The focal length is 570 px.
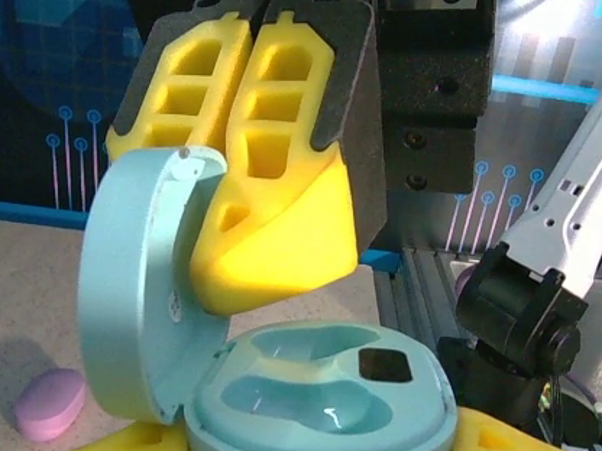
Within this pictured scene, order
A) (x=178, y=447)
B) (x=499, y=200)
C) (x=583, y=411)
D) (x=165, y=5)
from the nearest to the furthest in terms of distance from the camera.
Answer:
1. (x=178, y=447)
2. (x=165, y=5)
3. (x=583, y=411)
4. (x=499, y=200)

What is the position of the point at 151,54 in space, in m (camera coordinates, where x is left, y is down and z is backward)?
(0.035, -0.040, -0.134)

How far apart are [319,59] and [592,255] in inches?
14.02

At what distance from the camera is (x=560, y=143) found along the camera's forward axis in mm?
704

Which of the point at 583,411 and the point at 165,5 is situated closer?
the point at 165,5

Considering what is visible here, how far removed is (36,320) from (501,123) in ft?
1.868

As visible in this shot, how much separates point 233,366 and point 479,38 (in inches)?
4.26

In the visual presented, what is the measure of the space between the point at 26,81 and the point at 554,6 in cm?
63.8

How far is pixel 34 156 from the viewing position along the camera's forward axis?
749 millimetres

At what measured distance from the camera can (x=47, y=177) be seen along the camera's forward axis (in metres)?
0.760

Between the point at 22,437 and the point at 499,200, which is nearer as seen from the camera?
the point at 22,437

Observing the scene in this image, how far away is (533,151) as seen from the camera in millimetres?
710

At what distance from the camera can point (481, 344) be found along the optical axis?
1.511ft

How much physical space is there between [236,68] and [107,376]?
7.6 cm

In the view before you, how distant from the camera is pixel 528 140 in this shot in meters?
0.705

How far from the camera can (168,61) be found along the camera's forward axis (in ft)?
0.425

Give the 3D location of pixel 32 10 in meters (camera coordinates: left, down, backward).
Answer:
(0.316, -0.252, -0.671)

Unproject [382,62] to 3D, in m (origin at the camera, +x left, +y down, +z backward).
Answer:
(-0.022, -0.044, -0.152)

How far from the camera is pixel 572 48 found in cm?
65.8

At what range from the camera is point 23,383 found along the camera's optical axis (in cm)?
46.0

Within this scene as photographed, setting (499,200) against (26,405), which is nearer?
(26,405)

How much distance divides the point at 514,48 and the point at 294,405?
67.9cm

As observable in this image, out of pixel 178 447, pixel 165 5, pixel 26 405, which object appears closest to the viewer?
pixel 178 447
